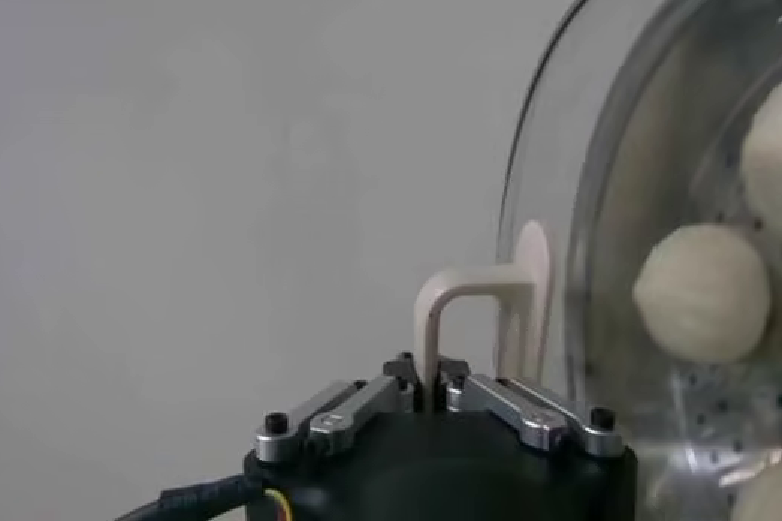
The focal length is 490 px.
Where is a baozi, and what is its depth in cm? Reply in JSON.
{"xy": [702, 292], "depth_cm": 25.1}
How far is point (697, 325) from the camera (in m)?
0.254
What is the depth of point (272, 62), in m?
0.480
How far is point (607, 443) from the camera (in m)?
0.154
